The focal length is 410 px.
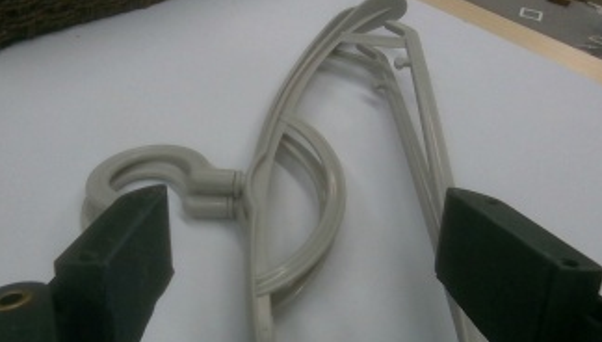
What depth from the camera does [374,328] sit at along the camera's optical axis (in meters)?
0.19

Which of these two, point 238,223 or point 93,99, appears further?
point 93,99

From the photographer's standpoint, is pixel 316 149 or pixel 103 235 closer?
pixel 103 235

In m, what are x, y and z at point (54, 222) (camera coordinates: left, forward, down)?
(0.130, 0.201, 0.027)

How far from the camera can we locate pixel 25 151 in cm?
23.0

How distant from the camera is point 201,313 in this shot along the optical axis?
0.18m

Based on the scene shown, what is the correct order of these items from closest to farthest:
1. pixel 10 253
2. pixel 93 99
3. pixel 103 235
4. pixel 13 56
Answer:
pixel 103 235 < pixel 10 253 < pixel 93 99 < pixel 13 56

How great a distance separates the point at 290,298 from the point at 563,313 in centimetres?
12.9

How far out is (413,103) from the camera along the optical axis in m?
0.31

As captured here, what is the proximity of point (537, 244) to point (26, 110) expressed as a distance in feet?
0.95

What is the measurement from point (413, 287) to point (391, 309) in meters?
0.02

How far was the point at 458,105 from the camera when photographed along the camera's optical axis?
0.32 meters

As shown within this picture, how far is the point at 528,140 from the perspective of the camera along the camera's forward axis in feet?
0.98

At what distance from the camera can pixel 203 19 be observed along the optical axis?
14.12 inches

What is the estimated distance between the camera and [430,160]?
0.25 m

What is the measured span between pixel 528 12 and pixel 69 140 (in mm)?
2261

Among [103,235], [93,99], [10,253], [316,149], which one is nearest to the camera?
[103,235]

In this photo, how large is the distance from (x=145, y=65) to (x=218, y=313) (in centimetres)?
20.5

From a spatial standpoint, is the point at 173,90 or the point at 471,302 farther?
the point at 173,90

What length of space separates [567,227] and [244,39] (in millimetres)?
267

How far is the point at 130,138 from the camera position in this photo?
24.9 centimetres

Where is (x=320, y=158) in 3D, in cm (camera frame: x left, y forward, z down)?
(-1.1, 23.7, -0.7)

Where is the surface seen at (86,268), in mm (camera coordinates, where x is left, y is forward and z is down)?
(35, 63, 16)
